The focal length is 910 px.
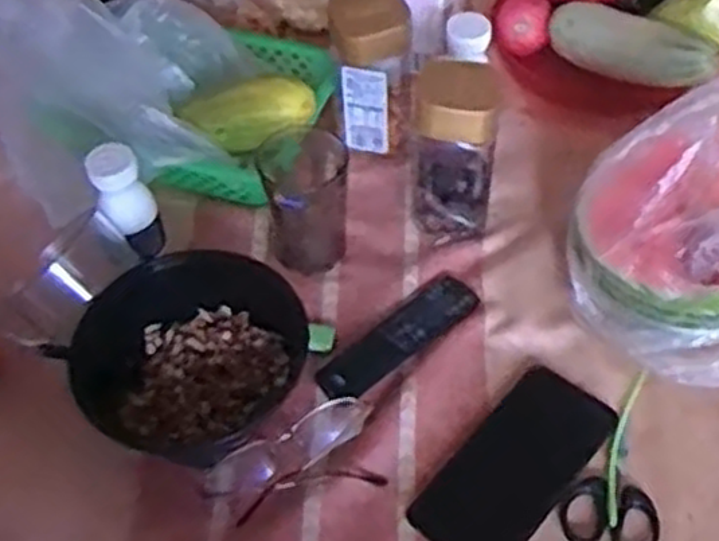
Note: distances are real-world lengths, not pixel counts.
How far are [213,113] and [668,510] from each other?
0.476 meters

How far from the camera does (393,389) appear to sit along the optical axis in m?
0.684

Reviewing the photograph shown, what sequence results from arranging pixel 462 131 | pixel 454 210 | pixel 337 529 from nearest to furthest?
pixel 337 529, pixel 462 131, pixel 454 210

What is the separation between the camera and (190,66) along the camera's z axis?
851 mm

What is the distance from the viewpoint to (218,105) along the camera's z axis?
0.778 meters

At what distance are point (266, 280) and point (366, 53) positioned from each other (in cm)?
21.6

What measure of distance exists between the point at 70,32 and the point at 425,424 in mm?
457

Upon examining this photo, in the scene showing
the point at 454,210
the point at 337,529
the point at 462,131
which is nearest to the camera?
the point at 337,529

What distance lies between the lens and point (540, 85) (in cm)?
89.0

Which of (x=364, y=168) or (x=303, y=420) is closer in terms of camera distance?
(x=303, y=420)

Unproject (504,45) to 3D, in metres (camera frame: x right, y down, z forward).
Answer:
(0.142, -0.220, 0.895)

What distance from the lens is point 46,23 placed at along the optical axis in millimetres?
797

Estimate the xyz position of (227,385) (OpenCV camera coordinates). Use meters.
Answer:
(-0.098, 0.085, 0.675)

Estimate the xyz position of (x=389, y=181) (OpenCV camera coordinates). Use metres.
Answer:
(0.027, -0.081, 0.829)

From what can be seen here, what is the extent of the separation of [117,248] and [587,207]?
1.187 feet

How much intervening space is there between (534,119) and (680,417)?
319 mm

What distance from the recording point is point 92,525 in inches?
24.65

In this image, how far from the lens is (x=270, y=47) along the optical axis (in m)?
0.881

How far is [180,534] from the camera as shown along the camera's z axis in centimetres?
62.4

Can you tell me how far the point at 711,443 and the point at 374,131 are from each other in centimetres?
38.6

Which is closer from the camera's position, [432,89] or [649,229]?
[649,229]

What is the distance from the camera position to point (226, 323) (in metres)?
0.705

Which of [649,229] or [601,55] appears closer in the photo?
[649,229]
